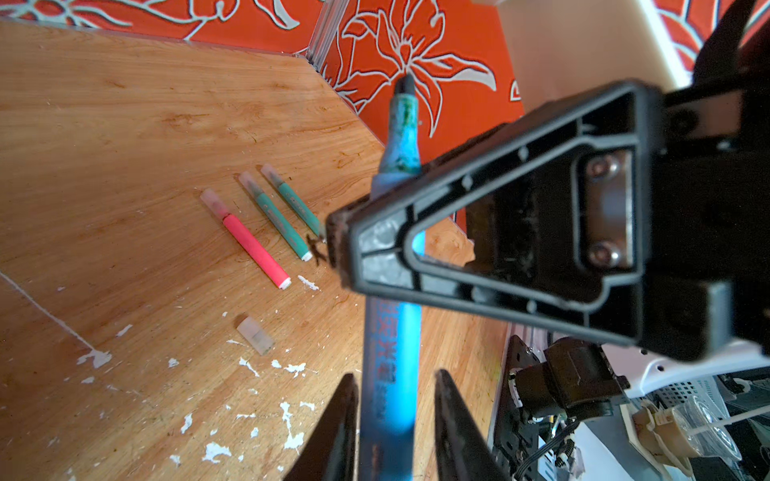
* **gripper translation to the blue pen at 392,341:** Right by 0 cm, up by 3 cm and back by 1 cm
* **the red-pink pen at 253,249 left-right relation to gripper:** Left
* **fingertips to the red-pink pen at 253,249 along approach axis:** 20 cm
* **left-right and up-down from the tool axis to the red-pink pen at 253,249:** Left by 15 cm and down by 6 cm
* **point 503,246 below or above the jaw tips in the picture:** Above
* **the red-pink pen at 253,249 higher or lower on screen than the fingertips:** Higher
